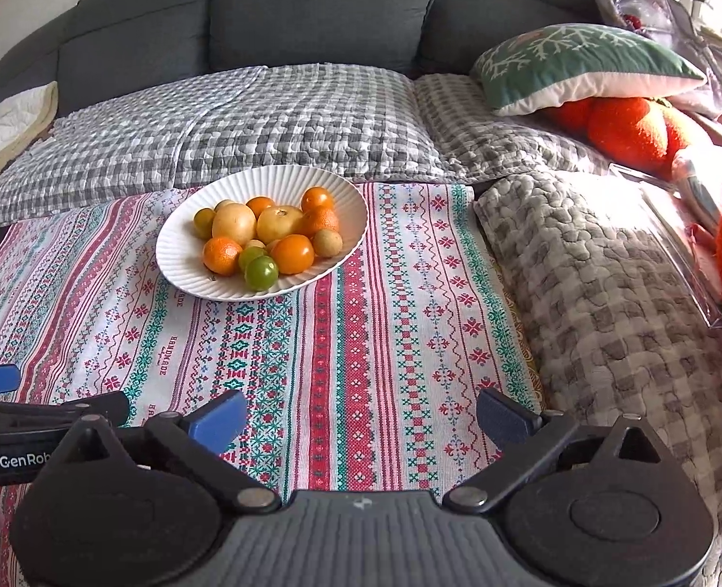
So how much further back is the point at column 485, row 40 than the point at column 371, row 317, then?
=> Roughly 14.8 inches farther from the camera.
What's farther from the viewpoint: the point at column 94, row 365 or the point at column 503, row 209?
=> The point at column 503, row 209 is further.
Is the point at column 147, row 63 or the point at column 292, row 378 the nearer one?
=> Going with the point at column 292, row 378.
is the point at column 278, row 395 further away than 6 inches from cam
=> Yes.
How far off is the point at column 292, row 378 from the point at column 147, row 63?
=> They're about 39.8 inches apart.
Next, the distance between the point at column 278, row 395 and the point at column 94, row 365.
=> About 7.3 inches apart.
